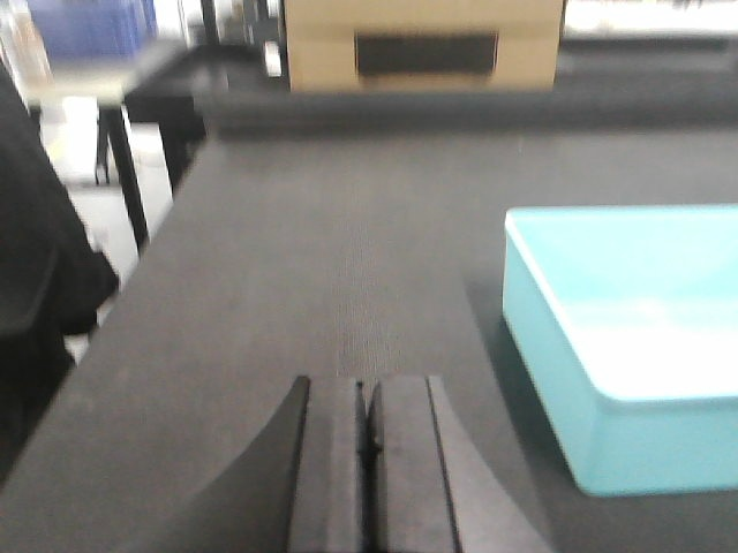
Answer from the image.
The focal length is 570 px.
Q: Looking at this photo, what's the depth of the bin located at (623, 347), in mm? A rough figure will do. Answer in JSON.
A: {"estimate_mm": 517}
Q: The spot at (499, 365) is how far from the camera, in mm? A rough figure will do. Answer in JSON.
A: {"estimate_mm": 502}
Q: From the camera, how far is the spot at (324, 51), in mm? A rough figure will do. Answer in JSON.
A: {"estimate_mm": 987}
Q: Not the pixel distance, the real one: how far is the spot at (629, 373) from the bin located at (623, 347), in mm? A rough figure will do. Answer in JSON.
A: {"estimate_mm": 34}
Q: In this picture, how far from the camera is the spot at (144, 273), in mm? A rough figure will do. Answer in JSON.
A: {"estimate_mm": 653}
